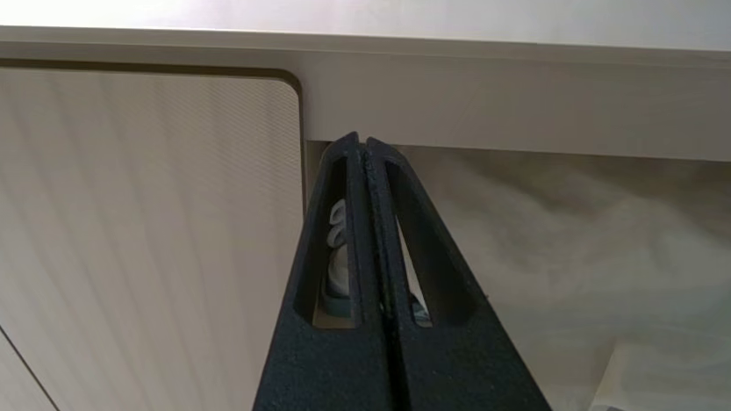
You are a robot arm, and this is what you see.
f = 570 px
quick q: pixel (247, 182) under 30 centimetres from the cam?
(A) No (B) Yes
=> A
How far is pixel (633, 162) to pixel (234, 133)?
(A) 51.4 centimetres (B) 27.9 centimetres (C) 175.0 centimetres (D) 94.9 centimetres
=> A
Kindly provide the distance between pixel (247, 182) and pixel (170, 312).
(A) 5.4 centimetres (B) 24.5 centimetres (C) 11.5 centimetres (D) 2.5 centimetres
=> B
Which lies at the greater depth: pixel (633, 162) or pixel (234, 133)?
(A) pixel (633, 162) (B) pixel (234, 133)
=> A
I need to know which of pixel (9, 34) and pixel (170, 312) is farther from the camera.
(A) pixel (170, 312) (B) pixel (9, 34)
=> A
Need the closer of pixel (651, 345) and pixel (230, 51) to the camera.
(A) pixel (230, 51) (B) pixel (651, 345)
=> A
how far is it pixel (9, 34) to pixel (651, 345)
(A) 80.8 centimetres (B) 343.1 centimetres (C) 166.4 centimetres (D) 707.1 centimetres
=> A
